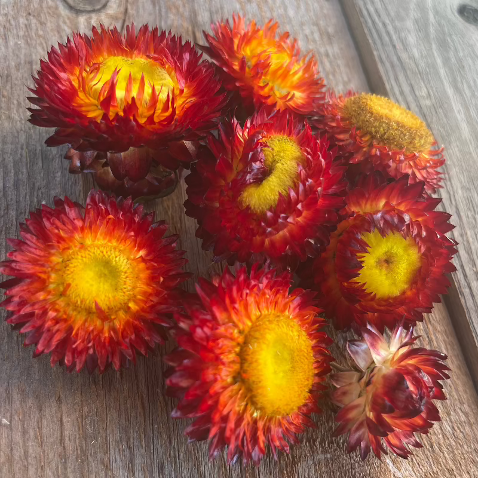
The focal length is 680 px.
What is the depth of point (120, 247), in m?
0.18
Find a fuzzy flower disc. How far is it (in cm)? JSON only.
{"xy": [249, 362], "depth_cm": 17.2}
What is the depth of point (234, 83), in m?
0.21
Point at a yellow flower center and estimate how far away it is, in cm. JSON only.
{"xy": [277, 365], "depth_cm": 17.5}
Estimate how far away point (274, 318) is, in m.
0.18
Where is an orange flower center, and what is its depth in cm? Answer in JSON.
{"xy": [124, 87], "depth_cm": 18.2}
